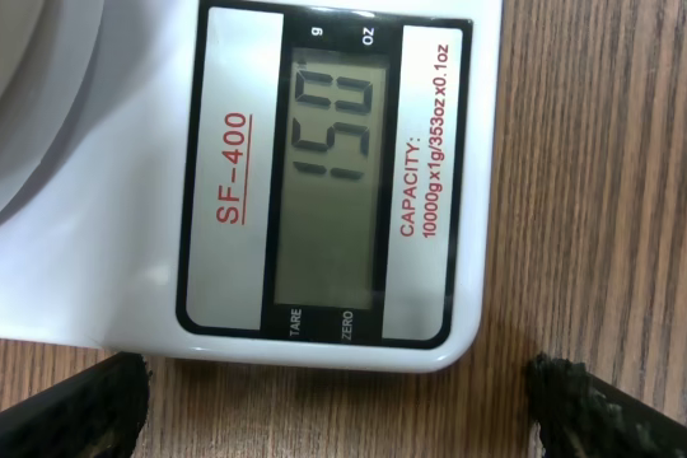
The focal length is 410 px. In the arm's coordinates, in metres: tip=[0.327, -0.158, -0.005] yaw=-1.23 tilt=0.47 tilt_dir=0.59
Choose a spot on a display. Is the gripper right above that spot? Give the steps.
Display: at (336, 125)
Spot straight below the gripper: (349, 366)
Error right in the picture: about -0.001 m
Error up in the picture: about 0.055 m
Picture right, in the arm's axes = (cos(yaw), sin(yaw)) = (cos(-1.23), sin(-1.23)) = (0.334, -0.942)
Picture up, in the arm's axes = (-sin(yaw), cos(yaw)) = (0.942, 0.334)
Move = error right * picture right + error up * picture up = -0.001 * (0.334, -0.942) + 0.055 * (0.942, 0.334) = (0.051, 0.019) m
Goal = tip + move = (0.327, -0.158) + (0.051, 0.019) = (0.378, -0.139) m
Length of the move = sqrt(0.051^2 + 0.019^2) = 0.054 m
Lined up (within 0.02 m)? 0.054 >= 0.02, so no
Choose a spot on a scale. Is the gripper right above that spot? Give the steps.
Scale: at (251, 228)
Spot straight below the gripper: (349, 366)
Error right in the picture: about -0.018 m
Error up in the picture: about 0.034 m
Picture right, in the arm's axes = (cos(yaw), sin(yaw)) = (cos(-1.23), sin(-1.23)) = (0.334, -0.942)
Picture up, in the arm's axes = (-sin(yaw), cos(yaw)) = (0.942, 0.334)
Move = error right * picture right + error up * picture up = -0.018 * (0.334, -0.942) + 0.034 * (0.942, 0.334) = (0.026, 0.028) m
Goal = tip + move = (0.327, -0.158) + (0.026, 0.028) = (0.353, -0.130) m
Length of the move = sqrt(0.026^2 + 0.028^2) = 0.038 m
Lined up (within 0.02 m)? 0.038 >= 0.02, so no
